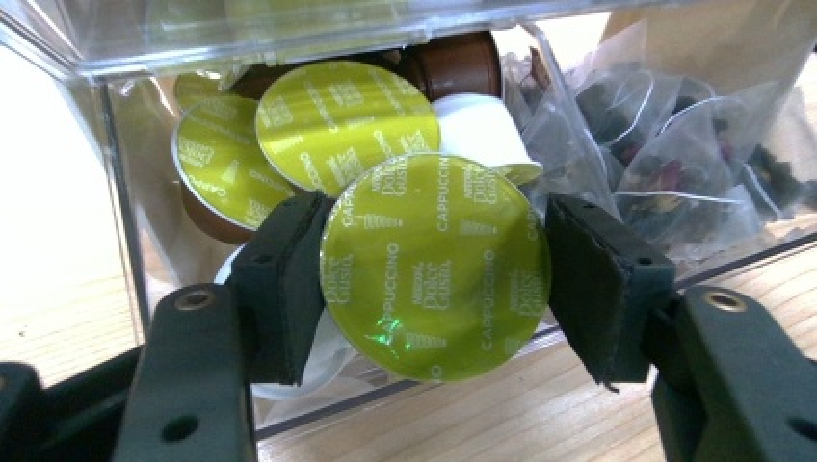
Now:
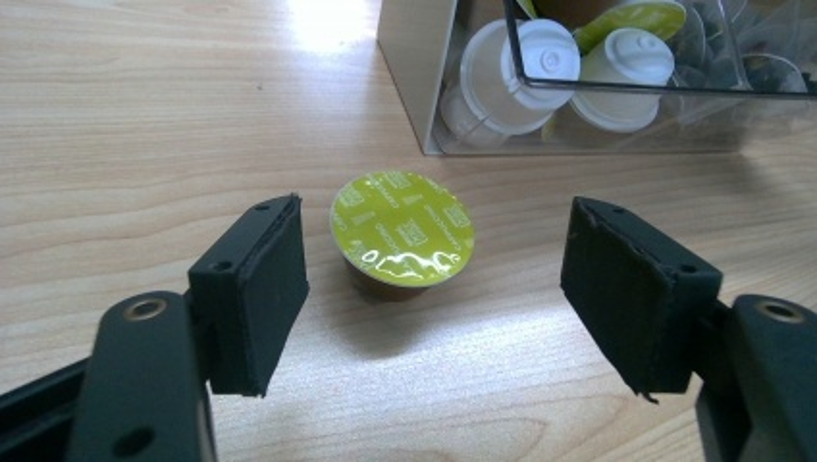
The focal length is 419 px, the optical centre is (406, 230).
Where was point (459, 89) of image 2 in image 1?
hidden
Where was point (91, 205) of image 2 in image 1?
out of view
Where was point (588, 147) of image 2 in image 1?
hidden
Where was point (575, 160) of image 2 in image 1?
hidden
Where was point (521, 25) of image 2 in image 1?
hidden
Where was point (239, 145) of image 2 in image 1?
out of view
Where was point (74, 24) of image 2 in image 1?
out of view
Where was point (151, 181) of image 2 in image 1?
out of view
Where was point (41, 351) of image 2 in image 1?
out of view
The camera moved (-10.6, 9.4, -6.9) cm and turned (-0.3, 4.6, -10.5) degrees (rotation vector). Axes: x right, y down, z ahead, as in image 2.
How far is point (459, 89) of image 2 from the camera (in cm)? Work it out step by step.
Same point in image 1: hidden, so can't triangulate
Depth by eye ≈ 20.3 cm
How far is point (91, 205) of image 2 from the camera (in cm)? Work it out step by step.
Same point in image 1: out of view, so can't triangulate
Depth by eye ≈ 17.0 cm
